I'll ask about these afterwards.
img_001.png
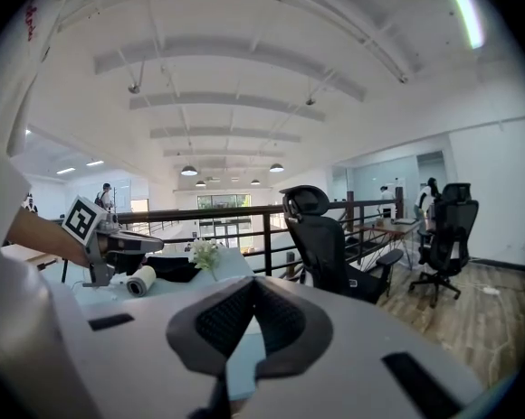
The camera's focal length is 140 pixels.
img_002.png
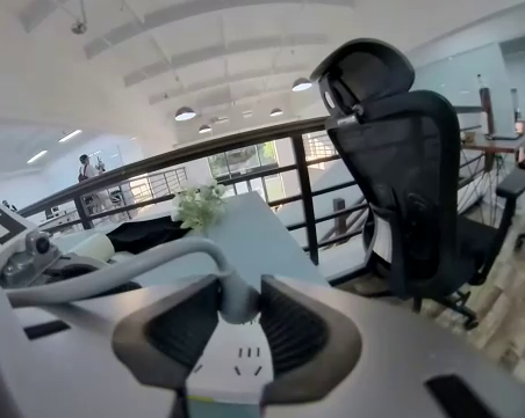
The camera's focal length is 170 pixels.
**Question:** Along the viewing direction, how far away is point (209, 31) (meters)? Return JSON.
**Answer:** {"estimate_m": 2.45}

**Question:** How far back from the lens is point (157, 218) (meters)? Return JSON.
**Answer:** {"estimate_m": 0.55}

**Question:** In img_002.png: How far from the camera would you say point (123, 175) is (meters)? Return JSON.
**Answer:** {"estimate_m": 0.78}

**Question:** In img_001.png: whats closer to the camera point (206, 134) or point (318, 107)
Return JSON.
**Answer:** {"estimate": "point (318, 107)"}

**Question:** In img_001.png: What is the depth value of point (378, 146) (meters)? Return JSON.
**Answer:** {"estimate_m": 2.45}

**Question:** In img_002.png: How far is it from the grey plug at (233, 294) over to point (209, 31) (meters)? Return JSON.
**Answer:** {"estimate_m": 4.51}

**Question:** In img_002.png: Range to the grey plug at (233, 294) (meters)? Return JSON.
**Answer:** {"estimate_m": 0.10}

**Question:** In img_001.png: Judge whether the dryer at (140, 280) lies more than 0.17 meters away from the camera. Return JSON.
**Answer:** {"estimate": true}

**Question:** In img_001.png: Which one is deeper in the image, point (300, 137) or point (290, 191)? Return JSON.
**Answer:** {"estimate": "point (300, 137)"}

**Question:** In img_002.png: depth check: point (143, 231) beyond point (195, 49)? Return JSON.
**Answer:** {"estimate": false}

